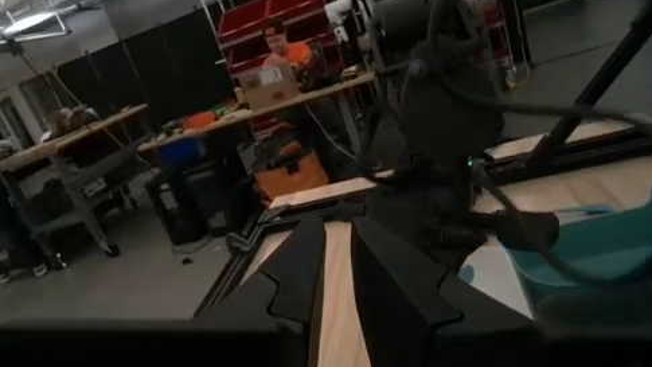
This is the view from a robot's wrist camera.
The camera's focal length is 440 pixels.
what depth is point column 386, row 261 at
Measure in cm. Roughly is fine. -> It's roughly 8 centimeters from the lens.
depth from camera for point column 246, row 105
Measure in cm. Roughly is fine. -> Somewhere near 338 centimeters.
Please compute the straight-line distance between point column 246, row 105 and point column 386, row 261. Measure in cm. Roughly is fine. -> approx 342 centimeters
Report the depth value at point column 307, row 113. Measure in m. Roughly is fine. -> Maybe 3.24 meters.
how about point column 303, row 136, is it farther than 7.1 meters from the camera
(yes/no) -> No
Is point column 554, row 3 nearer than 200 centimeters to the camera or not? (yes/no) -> No
